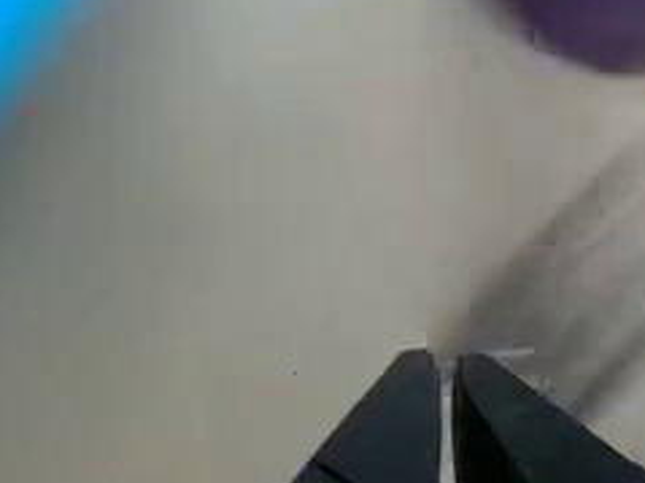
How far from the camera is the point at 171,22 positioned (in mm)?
142

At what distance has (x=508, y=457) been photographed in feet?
0.25

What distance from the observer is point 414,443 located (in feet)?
0.26

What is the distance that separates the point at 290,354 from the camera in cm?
13.4

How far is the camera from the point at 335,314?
0.446ft

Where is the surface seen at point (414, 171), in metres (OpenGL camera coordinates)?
(0.015, 0.011, -0.142)

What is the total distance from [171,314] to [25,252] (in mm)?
23

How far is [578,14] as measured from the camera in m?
0.14

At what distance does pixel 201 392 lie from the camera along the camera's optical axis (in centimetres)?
13.2

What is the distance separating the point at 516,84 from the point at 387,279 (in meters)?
0.04

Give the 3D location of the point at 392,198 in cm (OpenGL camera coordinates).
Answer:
(1.1, 0.7, -14.0)

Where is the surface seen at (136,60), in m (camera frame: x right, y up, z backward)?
(-0.029, 0.028, -0.140)

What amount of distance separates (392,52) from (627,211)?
46 millimetres

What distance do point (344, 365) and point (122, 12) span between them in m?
0.07

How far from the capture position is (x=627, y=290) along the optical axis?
5.38 inches

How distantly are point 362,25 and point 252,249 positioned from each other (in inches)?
1.65

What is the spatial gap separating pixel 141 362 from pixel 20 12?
51 mm

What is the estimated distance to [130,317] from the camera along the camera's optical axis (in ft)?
0.43

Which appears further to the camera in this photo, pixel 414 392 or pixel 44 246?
pixel 44 246

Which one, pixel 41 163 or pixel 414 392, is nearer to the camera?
pixel 414 392
